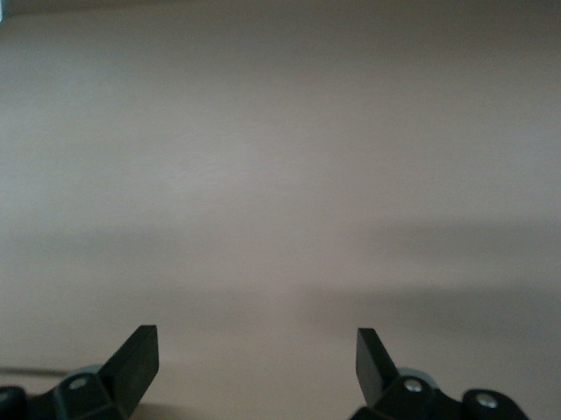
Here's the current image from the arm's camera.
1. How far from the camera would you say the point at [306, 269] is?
0.321 m
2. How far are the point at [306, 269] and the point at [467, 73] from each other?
0.221 m
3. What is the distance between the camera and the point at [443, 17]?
0.284 m
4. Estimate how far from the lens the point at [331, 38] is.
0.302 m
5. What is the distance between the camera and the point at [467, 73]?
0.284 m
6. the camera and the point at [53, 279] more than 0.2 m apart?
yes
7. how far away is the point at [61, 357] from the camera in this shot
0.381 m
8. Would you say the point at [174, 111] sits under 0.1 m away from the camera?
no
